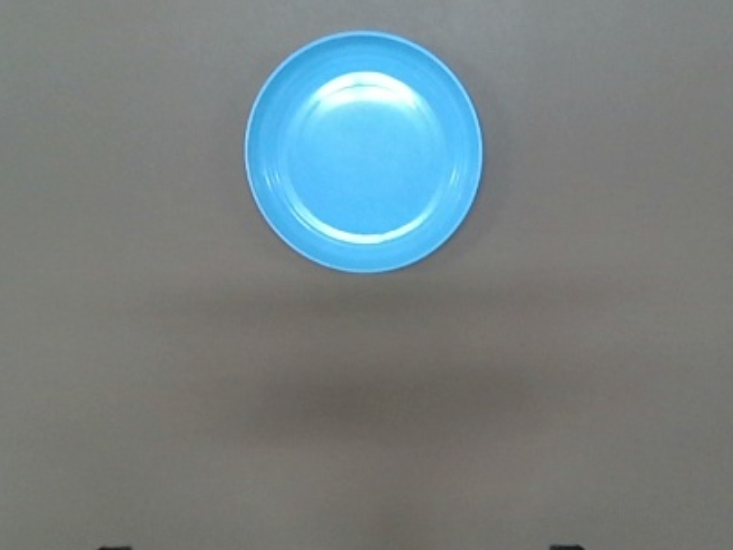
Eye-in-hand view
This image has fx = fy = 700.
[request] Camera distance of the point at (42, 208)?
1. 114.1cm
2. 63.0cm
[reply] 2. 63.0cm
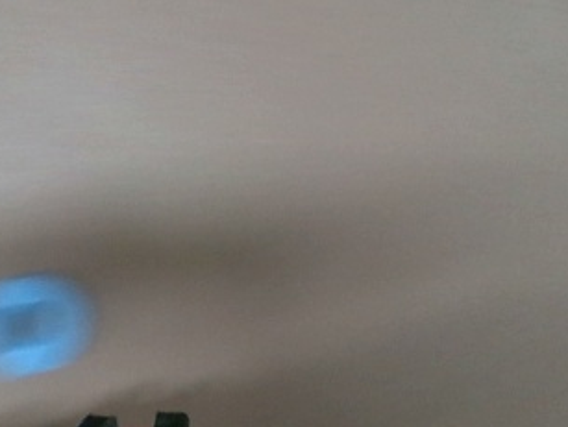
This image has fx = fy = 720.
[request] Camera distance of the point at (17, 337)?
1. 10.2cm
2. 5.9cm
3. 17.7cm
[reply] 3. 17.7cm
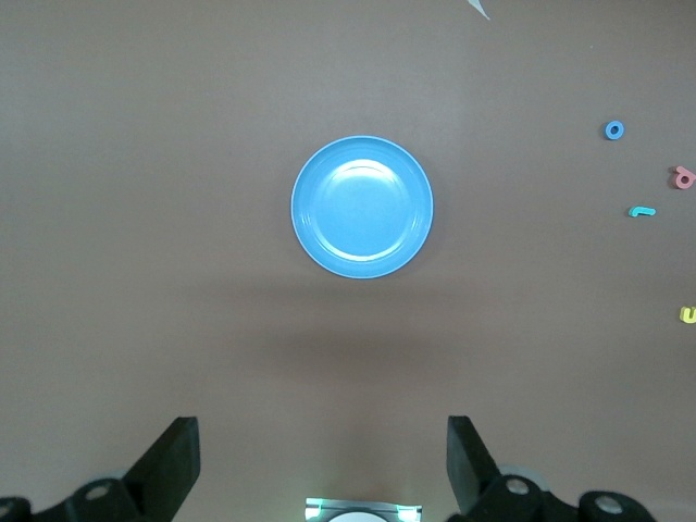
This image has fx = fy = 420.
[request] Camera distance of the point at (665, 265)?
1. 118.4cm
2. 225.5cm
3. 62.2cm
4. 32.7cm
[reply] 3. 62.2cm
